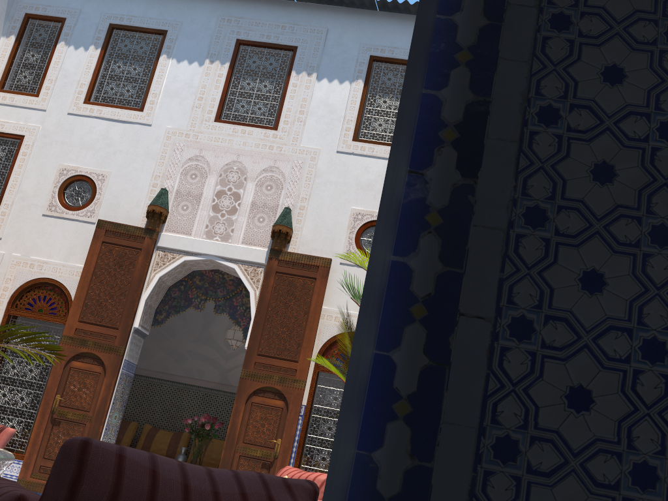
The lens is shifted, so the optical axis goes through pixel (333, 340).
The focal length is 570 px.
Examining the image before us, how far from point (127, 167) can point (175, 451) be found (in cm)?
333

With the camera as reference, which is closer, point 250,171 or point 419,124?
point 419,124

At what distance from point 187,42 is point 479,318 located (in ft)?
21.6

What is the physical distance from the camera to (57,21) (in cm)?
608

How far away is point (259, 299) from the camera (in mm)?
5100

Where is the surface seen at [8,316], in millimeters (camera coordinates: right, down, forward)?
(-3022, -229, 5300)

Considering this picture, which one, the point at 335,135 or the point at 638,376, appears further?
the point at 335,135

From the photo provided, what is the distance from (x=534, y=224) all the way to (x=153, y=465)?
88 centimetres

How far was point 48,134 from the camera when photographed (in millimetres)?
5726

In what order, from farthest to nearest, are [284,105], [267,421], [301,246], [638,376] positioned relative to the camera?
[284,105], [301,246], [267,421], [638,376]

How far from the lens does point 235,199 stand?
17.8 ft

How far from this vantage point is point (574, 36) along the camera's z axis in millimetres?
306

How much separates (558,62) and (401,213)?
12 centimetres

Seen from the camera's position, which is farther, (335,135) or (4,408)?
(4,408)

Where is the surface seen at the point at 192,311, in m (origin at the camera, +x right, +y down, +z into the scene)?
(-1.90, -0.39, 7.63)

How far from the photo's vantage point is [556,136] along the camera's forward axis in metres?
0.29

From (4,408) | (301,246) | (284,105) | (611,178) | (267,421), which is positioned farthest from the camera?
(4,408)

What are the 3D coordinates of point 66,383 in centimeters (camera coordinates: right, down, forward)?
(-234, 38, 501)

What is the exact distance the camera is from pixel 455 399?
26 cm

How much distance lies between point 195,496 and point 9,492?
1.32 feet

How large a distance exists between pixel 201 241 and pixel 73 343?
57.5 inches

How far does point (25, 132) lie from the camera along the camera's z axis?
5.74m

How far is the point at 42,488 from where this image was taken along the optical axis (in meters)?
4.80
